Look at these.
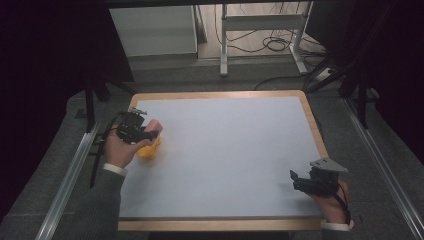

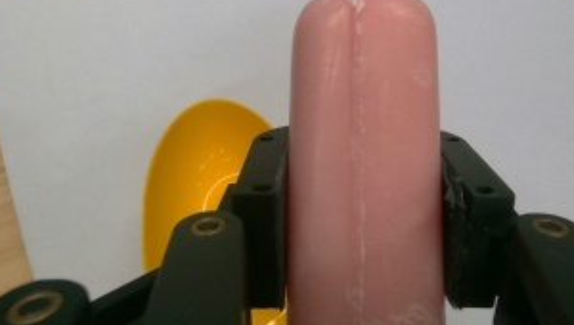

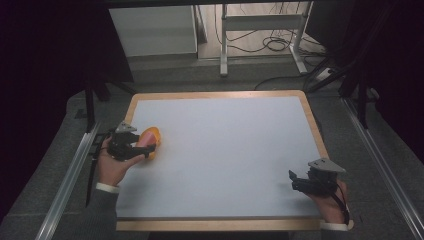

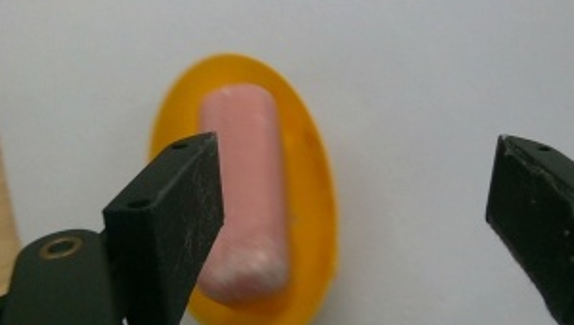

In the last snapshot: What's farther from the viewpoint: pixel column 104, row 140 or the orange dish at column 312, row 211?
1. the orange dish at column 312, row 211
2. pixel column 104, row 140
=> 2
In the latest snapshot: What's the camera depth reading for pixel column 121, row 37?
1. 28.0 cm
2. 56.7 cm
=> 1
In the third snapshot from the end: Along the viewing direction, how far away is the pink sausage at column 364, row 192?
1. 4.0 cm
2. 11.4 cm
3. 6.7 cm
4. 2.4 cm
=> 3
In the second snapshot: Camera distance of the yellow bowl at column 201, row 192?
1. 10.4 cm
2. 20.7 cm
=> 2
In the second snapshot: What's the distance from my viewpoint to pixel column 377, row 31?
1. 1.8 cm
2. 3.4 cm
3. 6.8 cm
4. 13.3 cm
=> 3
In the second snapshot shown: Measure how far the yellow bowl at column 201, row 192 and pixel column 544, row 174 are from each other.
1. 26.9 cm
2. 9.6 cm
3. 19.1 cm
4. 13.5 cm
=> 3
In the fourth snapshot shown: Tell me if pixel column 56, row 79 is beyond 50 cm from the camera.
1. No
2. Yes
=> 1
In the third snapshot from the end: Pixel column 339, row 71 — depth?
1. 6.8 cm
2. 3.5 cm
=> 1
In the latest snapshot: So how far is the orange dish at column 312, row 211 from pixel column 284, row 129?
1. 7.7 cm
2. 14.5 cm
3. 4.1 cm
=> 3
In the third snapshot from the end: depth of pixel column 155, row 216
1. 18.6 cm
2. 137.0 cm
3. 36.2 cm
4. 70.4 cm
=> 1
